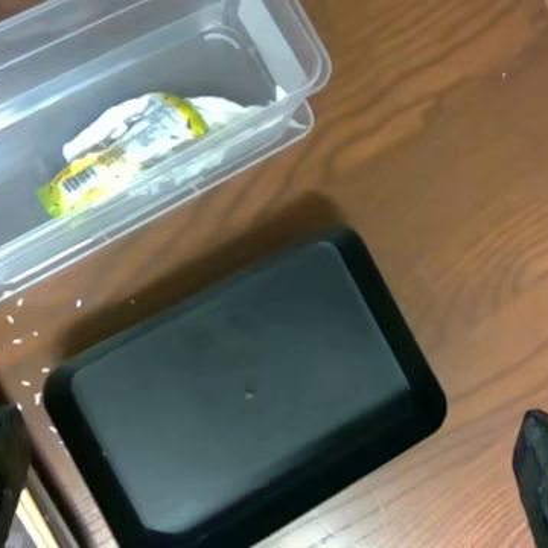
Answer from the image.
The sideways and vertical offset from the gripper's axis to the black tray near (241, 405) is 21 mm left and 198 mm down.
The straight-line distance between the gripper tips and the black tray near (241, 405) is 321 mm.
